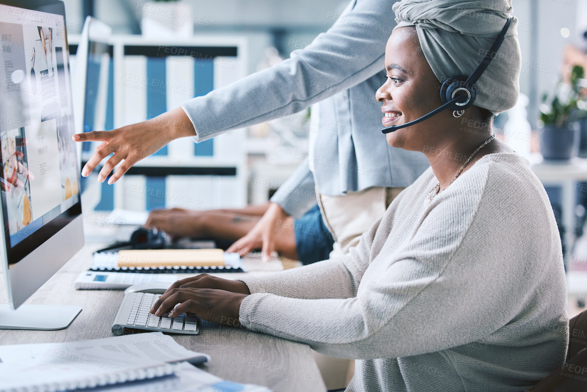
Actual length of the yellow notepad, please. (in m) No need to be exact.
0.2 meters

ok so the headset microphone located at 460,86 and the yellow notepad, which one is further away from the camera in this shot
the yellow notepad

